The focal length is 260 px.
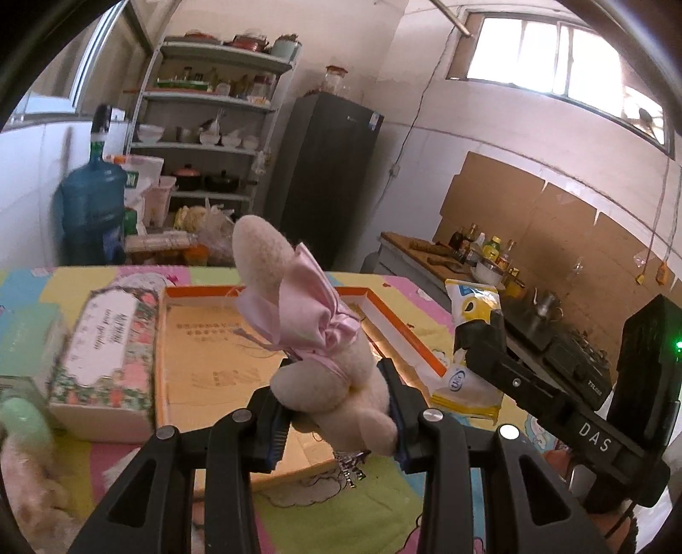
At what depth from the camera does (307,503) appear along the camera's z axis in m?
0.149

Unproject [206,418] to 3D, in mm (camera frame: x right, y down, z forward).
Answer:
(-108, 98, 179)

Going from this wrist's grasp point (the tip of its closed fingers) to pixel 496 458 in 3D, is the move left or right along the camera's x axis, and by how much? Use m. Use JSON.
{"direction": "right", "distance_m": 0.047}

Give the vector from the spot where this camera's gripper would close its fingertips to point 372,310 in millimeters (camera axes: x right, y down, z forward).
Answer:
(52, -16, 266)

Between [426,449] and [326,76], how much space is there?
2247 millimetres

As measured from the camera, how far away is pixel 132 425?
0.383 ft

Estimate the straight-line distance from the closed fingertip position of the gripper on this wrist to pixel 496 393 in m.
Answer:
0.101

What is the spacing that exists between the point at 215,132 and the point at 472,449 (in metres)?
1.907

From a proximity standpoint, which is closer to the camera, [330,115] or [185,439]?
[185,439]

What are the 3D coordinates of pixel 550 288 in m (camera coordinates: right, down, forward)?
(1.054, -0.048, 0.984)

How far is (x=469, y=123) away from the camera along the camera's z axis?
4.108 feet

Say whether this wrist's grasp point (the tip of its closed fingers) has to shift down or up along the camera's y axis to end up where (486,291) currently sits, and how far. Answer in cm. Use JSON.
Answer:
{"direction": "up", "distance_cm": 4.0}

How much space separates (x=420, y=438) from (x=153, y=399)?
6.94 inches

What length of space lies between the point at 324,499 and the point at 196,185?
1.914 m

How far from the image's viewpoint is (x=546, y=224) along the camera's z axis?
0.970 m

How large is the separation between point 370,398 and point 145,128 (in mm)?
1928

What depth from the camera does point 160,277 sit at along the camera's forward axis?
12.39 inches

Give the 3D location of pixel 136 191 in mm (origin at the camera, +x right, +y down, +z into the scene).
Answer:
(-879, -464, 816)

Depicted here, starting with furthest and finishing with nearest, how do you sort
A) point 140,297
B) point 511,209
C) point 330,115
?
point 330,115, point 511,209, point 140,297

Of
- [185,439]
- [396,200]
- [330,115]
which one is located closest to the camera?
[185,439]

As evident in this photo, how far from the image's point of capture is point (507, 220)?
1152mm

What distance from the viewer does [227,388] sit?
0.694ft

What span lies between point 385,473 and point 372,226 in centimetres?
199.8

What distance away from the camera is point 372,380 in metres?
0.089

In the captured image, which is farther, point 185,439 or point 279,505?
point 279,505

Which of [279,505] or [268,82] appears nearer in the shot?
[279,505]

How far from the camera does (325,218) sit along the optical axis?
1.919 metres
